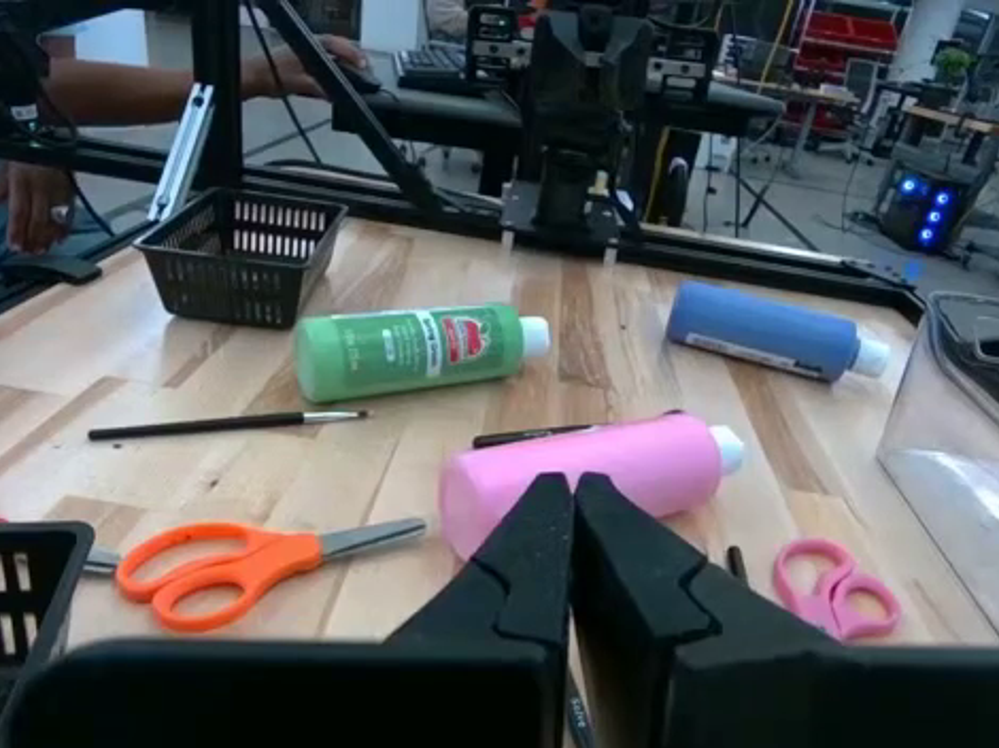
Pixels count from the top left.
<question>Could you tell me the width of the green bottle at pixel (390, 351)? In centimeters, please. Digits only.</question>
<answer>4.6</answer>
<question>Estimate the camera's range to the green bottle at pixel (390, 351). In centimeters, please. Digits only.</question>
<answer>39.6</answer>
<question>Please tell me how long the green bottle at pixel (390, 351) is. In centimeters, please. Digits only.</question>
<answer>16.5</answer>
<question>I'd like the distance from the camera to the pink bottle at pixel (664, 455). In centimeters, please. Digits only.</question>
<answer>33.3</answer>
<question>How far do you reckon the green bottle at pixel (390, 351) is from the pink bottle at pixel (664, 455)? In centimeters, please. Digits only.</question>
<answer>16.5</answer>
